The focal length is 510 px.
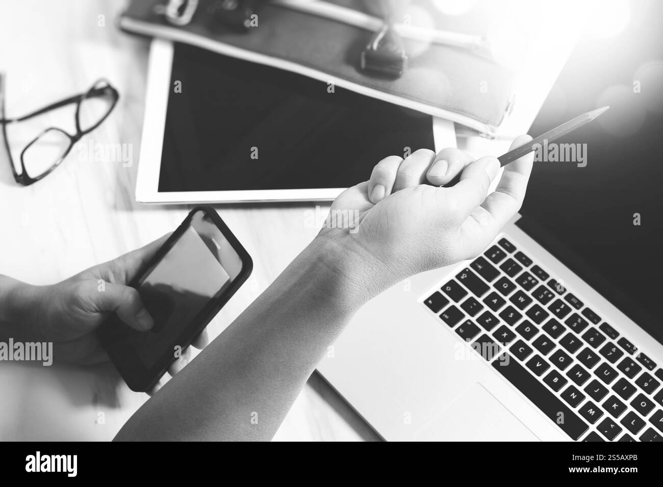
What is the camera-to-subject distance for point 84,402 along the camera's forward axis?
547mm

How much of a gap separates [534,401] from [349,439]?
0.64ft

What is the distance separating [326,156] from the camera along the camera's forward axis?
0.65 meters

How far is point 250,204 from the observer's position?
0.65 meters

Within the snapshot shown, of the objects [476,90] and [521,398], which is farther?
[476,90]

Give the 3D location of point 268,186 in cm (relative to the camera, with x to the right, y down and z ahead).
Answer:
(-8, -7, 63)

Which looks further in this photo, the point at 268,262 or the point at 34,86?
the point at 34,86

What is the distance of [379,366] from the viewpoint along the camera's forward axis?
0.54 metres

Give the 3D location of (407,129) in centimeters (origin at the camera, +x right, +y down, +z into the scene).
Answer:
(10, -15, 66)

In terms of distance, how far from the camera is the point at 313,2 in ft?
2.39

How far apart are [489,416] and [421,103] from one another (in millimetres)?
384

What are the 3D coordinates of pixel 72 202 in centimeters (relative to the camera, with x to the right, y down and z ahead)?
(-34, -5, 66)

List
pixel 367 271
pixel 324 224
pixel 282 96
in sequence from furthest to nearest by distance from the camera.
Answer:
1. pixel 282 96
2. pixel 324 224
3. pixel 367 271

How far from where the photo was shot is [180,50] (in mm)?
735

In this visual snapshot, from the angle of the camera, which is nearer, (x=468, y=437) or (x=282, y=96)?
(x=468, y=437)

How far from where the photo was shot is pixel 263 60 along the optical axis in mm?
710

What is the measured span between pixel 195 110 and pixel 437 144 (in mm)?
324

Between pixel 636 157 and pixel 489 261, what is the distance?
184mm

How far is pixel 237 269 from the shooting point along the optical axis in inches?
20.3

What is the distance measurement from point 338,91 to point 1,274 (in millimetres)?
475

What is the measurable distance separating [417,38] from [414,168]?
279 millimetres

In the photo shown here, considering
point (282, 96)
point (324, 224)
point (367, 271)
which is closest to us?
point (367, 271)

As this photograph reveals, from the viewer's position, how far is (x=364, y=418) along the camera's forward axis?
1.70ft
